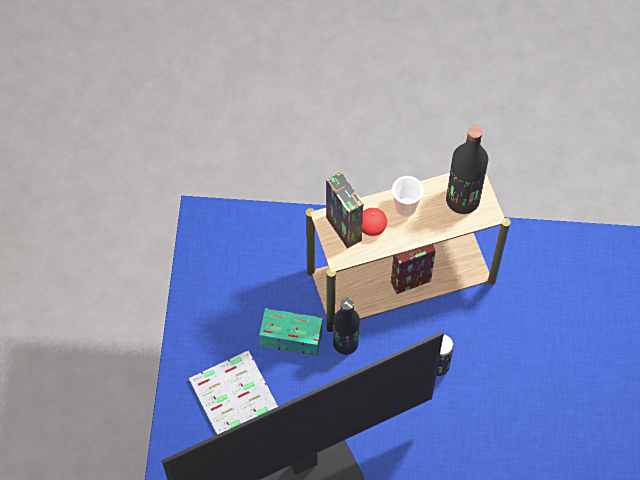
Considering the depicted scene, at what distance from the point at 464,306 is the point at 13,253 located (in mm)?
1664

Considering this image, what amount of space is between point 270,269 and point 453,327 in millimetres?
457

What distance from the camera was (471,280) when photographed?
3679mm

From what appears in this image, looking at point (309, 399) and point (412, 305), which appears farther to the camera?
point (412, 305)

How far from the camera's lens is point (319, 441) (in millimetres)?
3304

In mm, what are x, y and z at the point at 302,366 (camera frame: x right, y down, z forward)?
(-41, 294, 3593)

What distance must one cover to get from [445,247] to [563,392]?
44.9 cm

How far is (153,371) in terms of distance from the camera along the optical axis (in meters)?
4.553

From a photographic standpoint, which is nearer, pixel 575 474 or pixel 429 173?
pixel 575 474

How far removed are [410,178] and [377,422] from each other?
0.537 m

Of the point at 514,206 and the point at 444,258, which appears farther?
the point at 514,206

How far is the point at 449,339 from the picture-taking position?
3.478 meters

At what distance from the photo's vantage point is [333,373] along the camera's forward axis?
141.16 inches

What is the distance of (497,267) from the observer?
11.794 ft

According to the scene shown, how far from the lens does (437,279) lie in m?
3.680

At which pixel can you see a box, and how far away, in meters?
[344, 210], 3.238 meters

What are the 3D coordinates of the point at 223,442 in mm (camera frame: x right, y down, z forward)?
(-188, 395, 3023)

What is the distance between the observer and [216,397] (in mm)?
3546
